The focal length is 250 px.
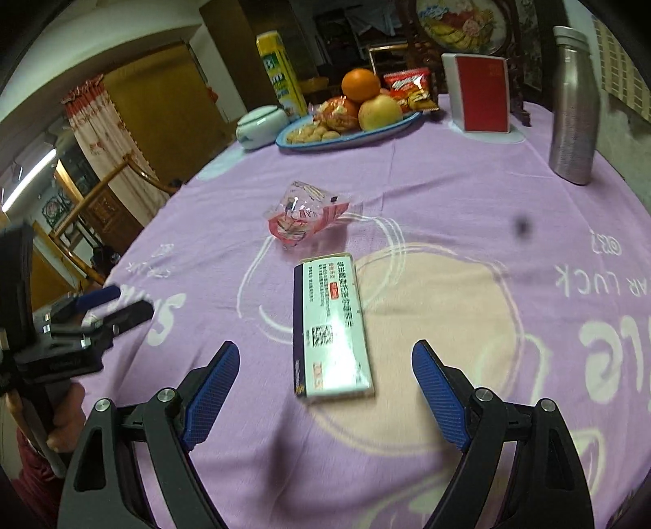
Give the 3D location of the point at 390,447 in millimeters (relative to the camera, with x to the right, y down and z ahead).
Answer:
(32, 87, 103)

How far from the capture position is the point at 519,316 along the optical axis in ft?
0.39

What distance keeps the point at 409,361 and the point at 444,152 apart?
266mm

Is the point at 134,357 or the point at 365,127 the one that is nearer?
the point at 134,357

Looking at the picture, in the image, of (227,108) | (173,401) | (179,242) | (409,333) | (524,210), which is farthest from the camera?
(227,108)

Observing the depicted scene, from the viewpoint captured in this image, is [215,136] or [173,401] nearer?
[173,401]

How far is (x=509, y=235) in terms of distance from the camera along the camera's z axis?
159 millimetres

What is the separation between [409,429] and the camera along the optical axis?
106 mm

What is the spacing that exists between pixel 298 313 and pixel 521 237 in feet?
0.59

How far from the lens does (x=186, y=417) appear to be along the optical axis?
61mm

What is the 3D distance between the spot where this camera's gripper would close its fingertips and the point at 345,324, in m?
0.01

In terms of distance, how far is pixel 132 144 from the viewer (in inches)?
44.74

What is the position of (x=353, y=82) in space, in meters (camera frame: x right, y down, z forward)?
(0.041, -0.312, 0.309)

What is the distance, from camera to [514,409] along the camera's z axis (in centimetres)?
6.2

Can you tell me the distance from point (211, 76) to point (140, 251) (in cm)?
231.0

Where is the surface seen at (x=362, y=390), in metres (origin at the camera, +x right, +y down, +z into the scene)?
(0.017, 0.057, 0.115)

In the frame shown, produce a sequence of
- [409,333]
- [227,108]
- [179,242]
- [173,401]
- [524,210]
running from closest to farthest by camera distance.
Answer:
[173,401], [409,333], [524,210], [179,242], [227,108]

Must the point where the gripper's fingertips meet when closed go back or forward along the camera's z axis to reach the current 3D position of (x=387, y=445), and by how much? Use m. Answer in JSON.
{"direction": "back", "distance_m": 0.025}

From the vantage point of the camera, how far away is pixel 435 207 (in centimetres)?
20.3

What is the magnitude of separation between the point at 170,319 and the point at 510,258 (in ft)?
1.01

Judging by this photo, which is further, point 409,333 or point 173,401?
point 409,333

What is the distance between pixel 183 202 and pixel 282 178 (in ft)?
0.79

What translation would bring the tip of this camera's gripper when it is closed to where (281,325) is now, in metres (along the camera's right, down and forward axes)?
(-0.034, -0.002, 0.044)

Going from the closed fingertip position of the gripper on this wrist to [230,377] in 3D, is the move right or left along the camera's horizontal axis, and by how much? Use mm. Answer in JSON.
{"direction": "left", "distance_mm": 44}

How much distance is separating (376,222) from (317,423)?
0.16 metres

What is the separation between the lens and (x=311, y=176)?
30.6 cm

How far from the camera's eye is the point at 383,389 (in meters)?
0.12
